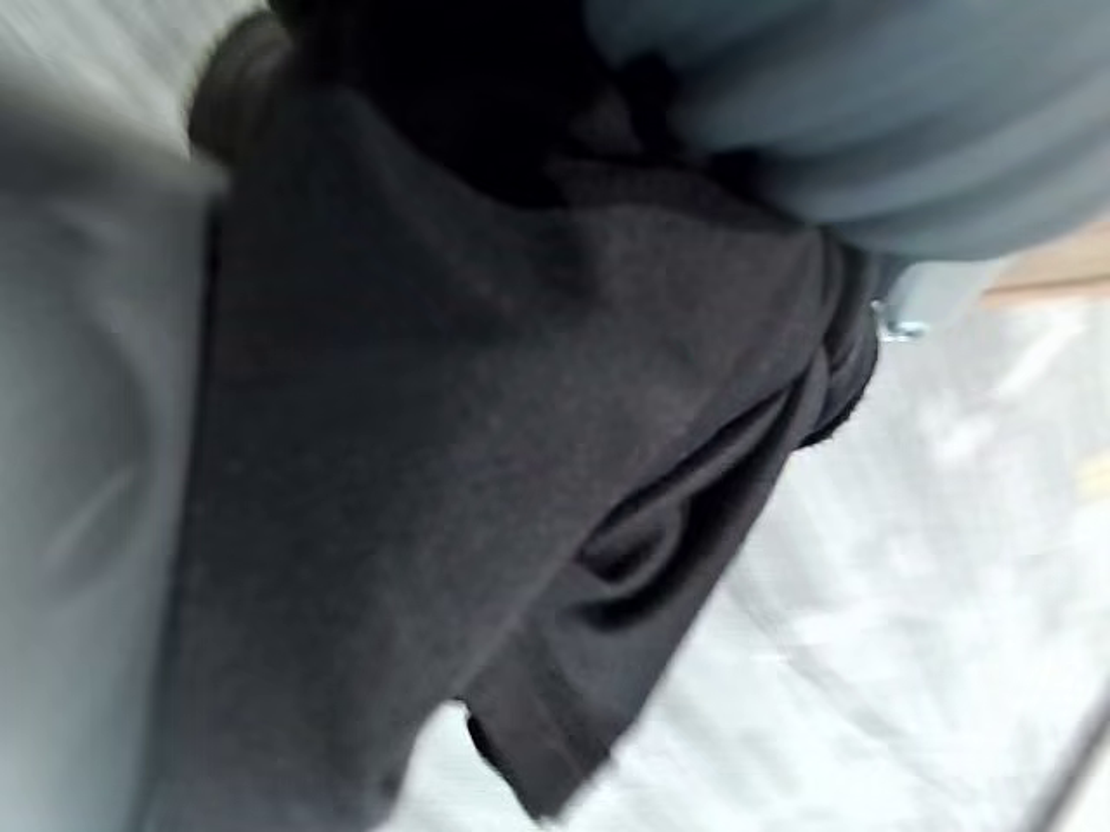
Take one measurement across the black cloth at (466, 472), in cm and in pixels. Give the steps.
Physical span ≈ 8.1 cm
Endpoints: (198, 441), (762, 507)
Apparent span = √((762 - 198)² + (507 - 441)²) = 568 px
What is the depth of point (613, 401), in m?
0.061
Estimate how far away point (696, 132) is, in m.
0.064
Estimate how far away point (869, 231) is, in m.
0.074
